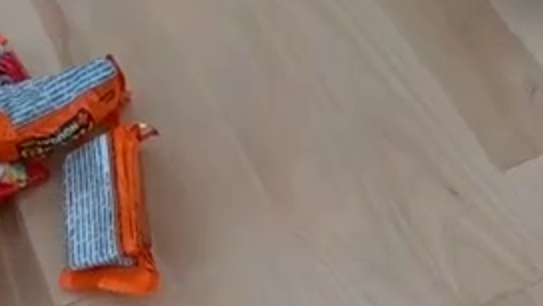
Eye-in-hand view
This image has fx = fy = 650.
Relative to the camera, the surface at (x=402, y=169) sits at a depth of 10.7in.
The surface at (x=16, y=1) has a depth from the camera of 11.7in.
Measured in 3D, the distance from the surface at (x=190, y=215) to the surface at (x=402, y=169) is 3.5in.
